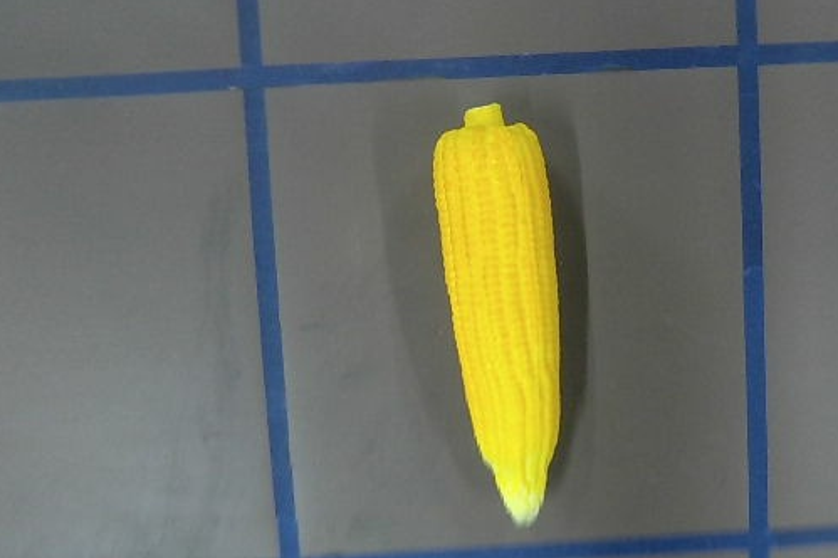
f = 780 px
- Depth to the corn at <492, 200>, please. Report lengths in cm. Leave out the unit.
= 33.0
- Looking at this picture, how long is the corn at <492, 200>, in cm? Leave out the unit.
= 19.1
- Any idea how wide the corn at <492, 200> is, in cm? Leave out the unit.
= 4.6
